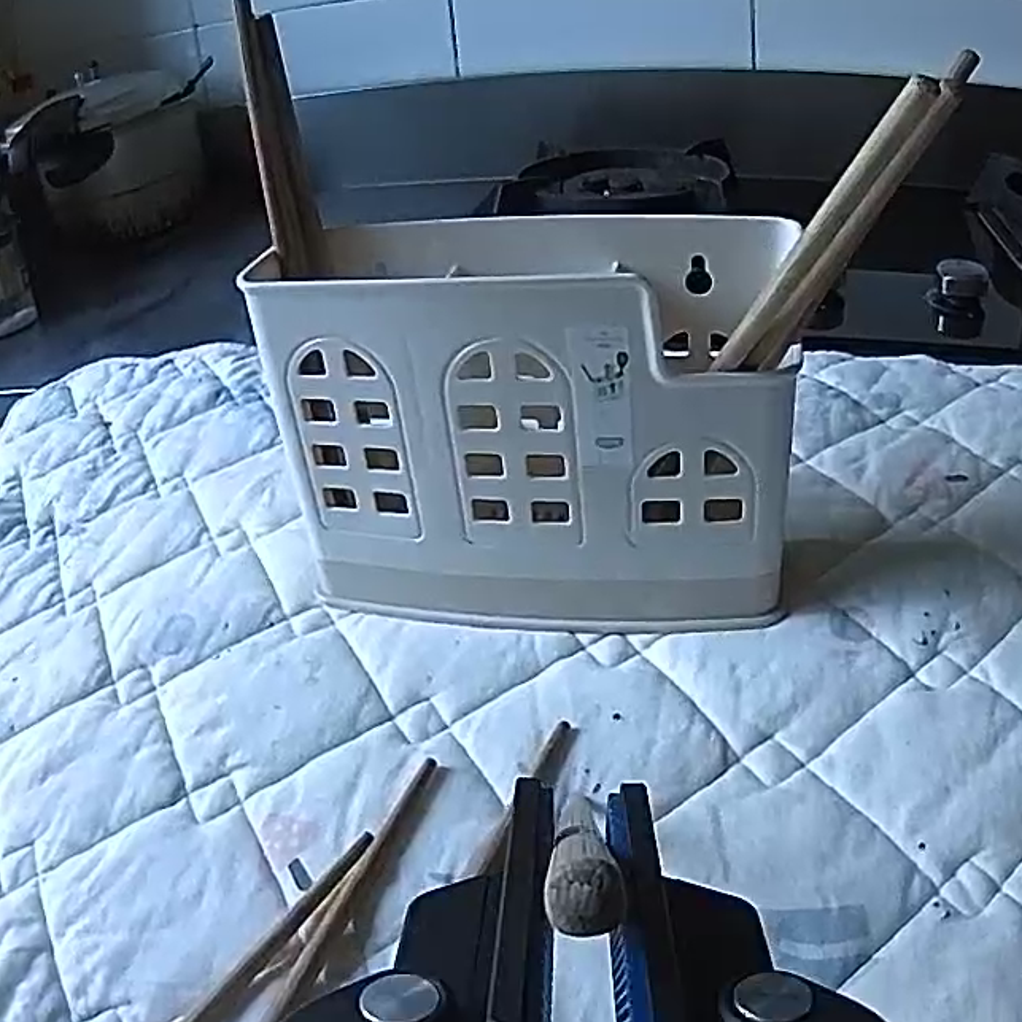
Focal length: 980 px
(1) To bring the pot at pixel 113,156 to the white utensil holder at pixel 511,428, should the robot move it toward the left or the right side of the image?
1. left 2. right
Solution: 2
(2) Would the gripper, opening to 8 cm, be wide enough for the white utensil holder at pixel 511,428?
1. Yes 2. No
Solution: 2
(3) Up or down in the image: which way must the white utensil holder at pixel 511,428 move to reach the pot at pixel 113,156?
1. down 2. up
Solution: 2
